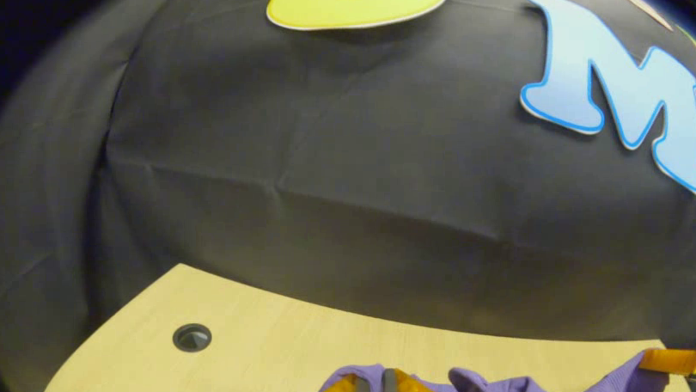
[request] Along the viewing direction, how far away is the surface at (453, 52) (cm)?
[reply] approx. 31.0 cm
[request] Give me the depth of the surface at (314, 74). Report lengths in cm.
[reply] approx. 37.3 cm
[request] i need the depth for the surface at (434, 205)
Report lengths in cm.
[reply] approx. 34.7 cm
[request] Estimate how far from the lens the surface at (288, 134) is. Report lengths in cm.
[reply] approx. 39.7 cm
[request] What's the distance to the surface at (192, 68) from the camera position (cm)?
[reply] approx. 44.4 cm
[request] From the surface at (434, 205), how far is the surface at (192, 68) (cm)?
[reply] approx. 55.2 cm
